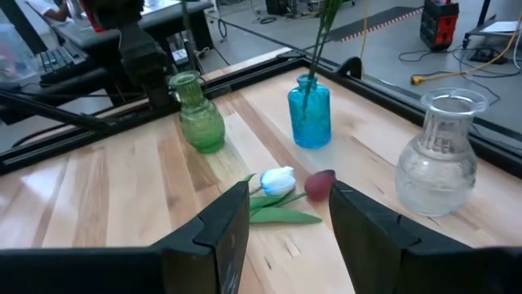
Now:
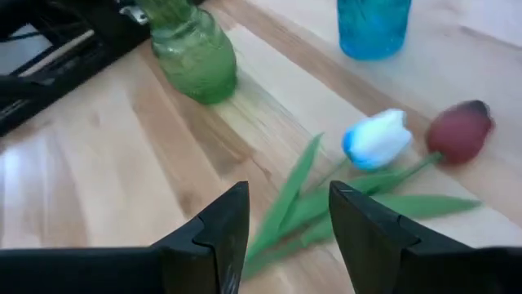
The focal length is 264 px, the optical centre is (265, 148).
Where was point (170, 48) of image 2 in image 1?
[188, 117]
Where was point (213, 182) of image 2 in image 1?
[191, 194]
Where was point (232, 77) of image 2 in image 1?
[220, 139]
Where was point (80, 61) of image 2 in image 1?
[135, 115]
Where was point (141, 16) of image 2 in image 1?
[178, 97]
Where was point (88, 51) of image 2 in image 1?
[141, 111]
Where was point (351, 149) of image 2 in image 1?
[262, 182]
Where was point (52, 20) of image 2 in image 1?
[123, 87]
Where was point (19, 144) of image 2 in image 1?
[79, 157]
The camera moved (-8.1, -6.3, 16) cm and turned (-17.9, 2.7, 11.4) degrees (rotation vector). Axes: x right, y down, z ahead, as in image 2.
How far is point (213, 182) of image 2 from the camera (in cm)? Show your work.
Same point in image 1: (191, 194)
Lens distortion: small
Corrected for the turn = (191, 194) rotated by (17.9, -2.7, -11.4) degrees = (181, 126)
Parallax in y = 126 − 182 = -56 px
Pixels from centre = 126 − 148 = -22 px
Depth = (focal length × move down − pixels from centre × move ahead) / parallax = (264 × (-6.3) − (-22) × 16) / (-56) = (-1663.2 − (-352)) / (-56) = -1311.2 / (-56) = 23.4 cm
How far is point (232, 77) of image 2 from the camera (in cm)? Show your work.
Same point in image 1: (220, 139)
Lens distortion: small
Corrected for the turn = (220, 139) rotated by (17.9, -2.7, -11.4) degrees = (195, 64)
Parallax in x = 195 − 232 = -37 px
Pixels from centre = 195 − 265 = -70 px
Depth = (focal length × move right − pixels from centre × move ahead) / parallax = (264 × (-8.1) − (-70) × 16) / (-37) = (-2138.4 − (-1120)) / (-37) = -1018.4 / (-37) = 27.5 cm
